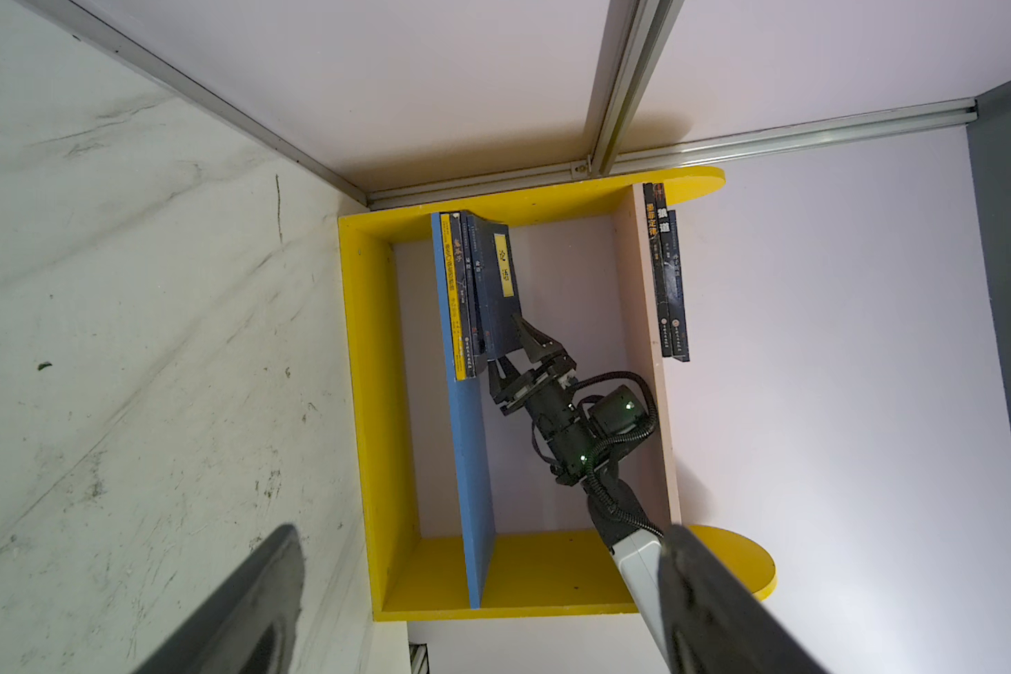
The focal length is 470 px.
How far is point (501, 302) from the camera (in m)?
0.71
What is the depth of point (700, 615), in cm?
7.8
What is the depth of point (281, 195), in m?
0.51
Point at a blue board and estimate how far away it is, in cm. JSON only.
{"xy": [464, 392], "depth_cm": 65.6}
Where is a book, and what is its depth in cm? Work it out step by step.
Pixel: (647, 188)
Endpoints: (648, 183), (667, 356)
Size in the image = √((667 - 648)² + (356 - 183)²) = 174 px
Physical size ≈ 20.7 cm
Depth = focal length × physical size / size in the image = 470 × 20.7 / 174 = 55.9 cm
